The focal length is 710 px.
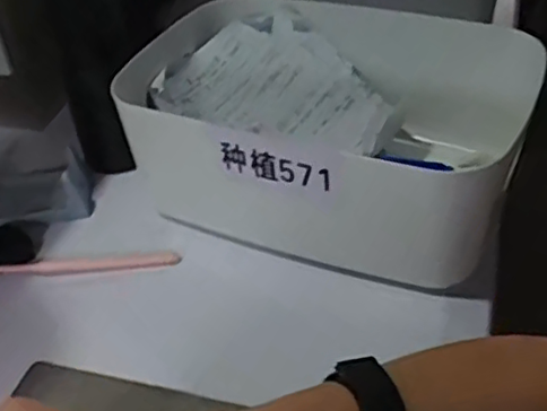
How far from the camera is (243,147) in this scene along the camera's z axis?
0.479m

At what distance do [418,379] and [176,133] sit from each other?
235 mm

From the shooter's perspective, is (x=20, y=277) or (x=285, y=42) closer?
(x=20, y=277)

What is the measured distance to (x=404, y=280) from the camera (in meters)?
0.514

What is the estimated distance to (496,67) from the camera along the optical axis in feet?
1.949

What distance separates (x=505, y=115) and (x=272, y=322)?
0.856 ft

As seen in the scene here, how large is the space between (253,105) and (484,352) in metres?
0.304

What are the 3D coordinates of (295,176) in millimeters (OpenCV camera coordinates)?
(15, -19, 475)

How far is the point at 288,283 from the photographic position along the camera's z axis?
21.30 inches

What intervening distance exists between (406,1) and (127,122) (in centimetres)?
32.3

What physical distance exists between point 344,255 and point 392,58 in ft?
0.727

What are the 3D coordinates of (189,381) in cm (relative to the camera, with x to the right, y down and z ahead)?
(-6.5, 13.7, 55.6)

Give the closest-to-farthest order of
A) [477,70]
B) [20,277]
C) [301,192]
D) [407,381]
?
[407,381]
[301,192]
[20,277]
[477,70]

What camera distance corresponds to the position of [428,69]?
2.086ft

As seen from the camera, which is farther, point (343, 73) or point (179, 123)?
point (343, 73)

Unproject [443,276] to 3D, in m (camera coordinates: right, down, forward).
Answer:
(0.119, 0.050, 0.503)

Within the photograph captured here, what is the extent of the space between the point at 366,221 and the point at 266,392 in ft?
0.544

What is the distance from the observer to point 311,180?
471 mm

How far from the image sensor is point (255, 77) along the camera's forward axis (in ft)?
2.046

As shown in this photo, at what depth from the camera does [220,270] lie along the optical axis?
544mm

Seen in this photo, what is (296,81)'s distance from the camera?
2.027ft

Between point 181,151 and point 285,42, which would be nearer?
point 181,151

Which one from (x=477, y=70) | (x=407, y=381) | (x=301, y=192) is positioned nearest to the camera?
(x=407, y=381)
